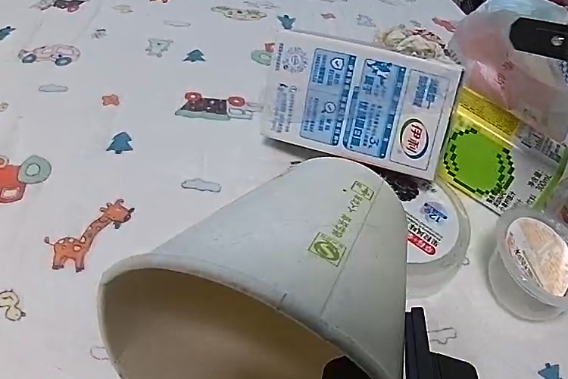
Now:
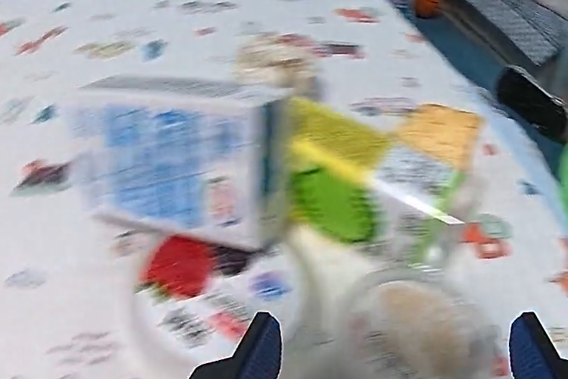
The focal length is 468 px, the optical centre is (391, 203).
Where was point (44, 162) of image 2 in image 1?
[202, 94]
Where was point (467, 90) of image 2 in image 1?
hidden
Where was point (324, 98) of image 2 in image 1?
hidden
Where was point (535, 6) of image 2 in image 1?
out of view
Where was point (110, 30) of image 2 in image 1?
out of view
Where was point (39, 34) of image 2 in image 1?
out of view
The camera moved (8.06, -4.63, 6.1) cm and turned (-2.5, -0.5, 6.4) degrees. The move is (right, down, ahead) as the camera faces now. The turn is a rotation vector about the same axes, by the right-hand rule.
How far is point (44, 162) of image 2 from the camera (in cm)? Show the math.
Same point in image 1: (202, 94)
Lens distortion: too large to triangulate
Estimated depth ≈ 22.9 cm
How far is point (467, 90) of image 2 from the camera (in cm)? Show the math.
Same point in image 1: hidden, so can't triangulate
Estimated depth ≈ 39.6 cm
